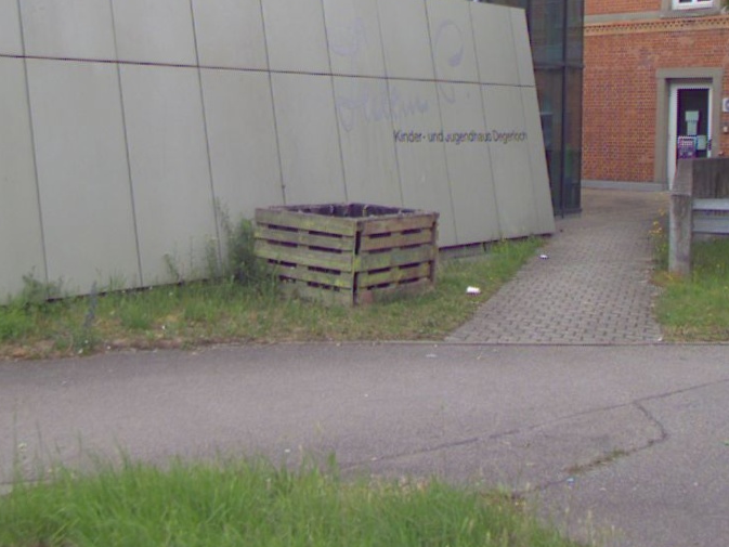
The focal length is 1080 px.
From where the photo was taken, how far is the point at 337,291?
9934 millimetres

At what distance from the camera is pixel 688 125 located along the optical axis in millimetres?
27411

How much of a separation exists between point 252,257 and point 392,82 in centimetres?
346

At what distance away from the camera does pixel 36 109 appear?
8816 millimetres

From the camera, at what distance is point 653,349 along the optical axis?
29.0 feet

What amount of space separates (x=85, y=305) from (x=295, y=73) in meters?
3.87

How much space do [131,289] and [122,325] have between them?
774 mm

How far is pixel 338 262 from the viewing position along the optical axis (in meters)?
9.92

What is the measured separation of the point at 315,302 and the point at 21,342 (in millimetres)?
2780

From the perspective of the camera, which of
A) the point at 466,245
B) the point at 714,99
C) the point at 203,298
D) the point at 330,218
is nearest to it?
the point at 203,298

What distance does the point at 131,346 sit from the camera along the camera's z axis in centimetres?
793

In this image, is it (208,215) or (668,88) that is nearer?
(208,215)

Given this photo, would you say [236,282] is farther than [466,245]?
No

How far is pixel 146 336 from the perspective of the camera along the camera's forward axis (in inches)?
319

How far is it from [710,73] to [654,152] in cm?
206

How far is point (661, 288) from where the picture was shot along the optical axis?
11.5 m

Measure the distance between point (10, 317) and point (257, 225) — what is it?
3118 mm

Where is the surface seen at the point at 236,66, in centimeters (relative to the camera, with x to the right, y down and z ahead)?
(-130, -201, 1070)

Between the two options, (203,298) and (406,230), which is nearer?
(203,298)

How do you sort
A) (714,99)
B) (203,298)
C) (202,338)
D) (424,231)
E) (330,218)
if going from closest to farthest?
(202,338), (203,298), (330,218), (424,231), (714,99)

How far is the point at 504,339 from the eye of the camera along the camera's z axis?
8.91 metres

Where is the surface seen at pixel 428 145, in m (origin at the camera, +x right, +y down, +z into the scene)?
(0.75, -1.50, 13.13)

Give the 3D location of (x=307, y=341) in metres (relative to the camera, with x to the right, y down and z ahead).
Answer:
(-0.46, 0.50, 8.32)
